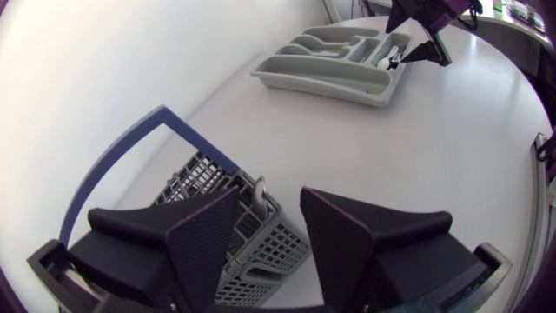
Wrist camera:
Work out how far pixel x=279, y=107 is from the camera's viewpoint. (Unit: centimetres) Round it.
44
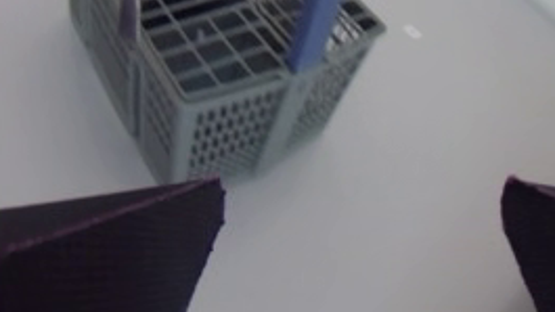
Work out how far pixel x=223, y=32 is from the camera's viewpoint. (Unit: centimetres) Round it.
27
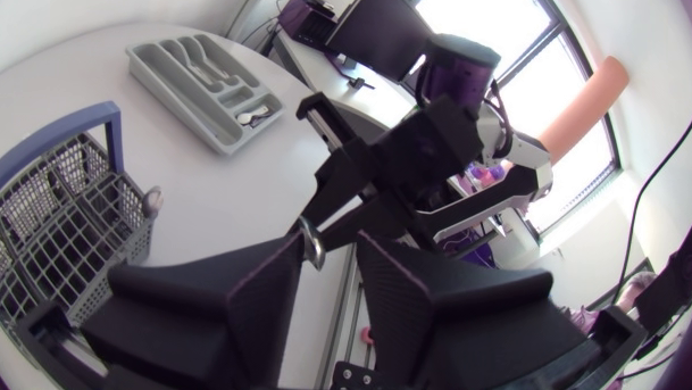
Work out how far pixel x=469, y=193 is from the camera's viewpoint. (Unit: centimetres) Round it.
155
